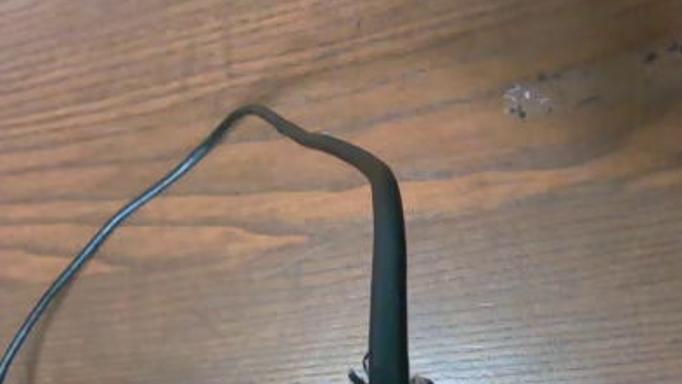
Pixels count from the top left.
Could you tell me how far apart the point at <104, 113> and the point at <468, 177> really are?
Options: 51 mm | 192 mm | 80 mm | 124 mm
192 mm
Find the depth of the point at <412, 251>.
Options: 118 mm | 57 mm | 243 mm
243 mm
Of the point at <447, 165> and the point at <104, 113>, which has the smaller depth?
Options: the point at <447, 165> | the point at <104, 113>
the point at <447, 165>
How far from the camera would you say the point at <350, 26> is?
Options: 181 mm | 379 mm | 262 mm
262 mm
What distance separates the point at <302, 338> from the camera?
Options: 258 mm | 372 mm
258 mm
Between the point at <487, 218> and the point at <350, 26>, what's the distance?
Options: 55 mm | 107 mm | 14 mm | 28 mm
107 mm
